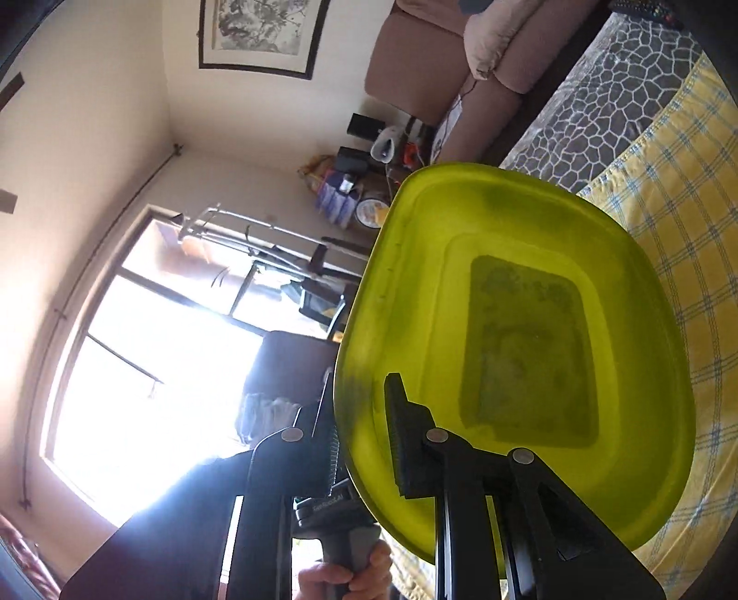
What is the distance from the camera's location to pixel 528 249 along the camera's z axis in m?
0.187

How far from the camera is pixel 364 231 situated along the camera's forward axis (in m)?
1.955

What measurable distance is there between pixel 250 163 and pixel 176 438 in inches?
89.84

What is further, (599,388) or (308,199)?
(308,199)

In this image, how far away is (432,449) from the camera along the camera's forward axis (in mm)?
70

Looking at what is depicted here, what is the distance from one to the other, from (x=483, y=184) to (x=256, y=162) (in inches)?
98.96

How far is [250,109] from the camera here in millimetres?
1681

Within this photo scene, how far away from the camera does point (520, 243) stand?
189 millimetres

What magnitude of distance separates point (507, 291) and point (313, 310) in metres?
1.552

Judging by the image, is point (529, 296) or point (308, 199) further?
point (308, 199)

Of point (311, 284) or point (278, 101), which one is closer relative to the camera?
point (311, 284)

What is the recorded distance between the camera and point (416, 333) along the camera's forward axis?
156 millimetres

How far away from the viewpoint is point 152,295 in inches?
66.69

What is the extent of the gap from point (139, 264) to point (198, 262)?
64.2 centimetres

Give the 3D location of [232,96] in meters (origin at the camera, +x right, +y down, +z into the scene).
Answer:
(-1.006, -1.621, 1.584)

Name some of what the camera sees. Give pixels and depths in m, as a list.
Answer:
- green tray (531,351): 0.153 m

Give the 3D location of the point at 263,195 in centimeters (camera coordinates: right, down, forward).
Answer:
(-78.4, -88.4, 204.4)

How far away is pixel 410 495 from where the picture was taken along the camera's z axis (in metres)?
0.062
